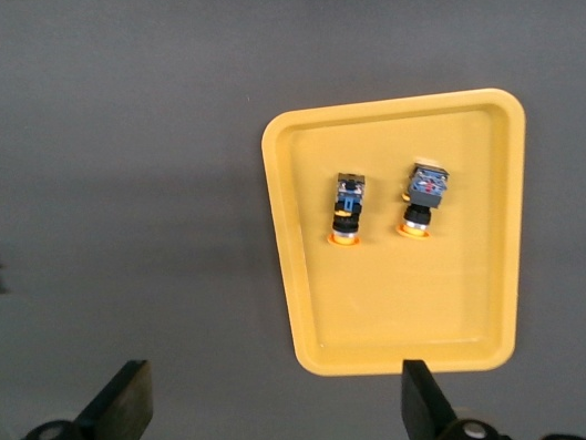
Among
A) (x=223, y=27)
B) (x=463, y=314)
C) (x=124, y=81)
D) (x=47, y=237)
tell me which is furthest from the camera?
(x=47, y=237)

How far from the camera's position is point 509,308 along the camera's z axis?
1.608 feet

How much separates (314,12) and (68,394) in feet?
2.117

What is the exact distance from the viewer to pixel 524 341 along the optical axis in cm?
52.9

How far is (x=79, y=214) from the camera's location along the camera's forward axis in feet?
1.804

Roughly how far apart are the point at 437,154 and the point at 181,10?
31.3 centimetres

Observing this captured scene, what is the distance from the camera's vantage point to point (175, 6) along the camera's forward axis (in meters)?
0.451

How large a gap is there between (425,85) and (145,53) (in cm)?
30.4

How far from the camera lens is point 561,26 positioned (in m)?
0.411

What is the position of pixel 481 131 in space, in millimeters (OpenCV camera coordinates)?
(199, -94, 451)

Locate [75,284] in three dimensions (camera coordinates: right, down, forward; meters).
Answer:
(-0.298, 0.088, 0.587)

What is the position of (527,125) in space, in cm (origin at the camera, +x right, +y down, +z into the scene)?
(24.6, -9.9, 44.4)

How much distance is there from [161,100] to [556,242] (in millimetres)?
477

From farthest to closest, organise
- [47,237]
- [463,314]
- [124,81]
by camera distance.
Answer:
[47,237] > [463,314] > [124,81]

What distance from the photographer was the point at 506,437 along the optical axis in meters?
0.104

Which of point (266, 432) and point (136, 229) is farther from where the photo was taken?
point (266, 432)

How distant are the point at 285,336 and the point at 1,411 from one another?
0.502m

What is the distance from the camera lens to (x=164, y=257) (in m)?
0.555

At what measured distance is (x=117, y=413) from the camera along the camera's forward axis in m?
0.124

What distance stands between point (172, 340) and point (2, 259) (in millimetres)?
258

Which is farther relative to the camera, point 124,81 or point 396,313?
point 396,313

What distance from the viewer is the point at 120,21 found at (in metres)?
0.464
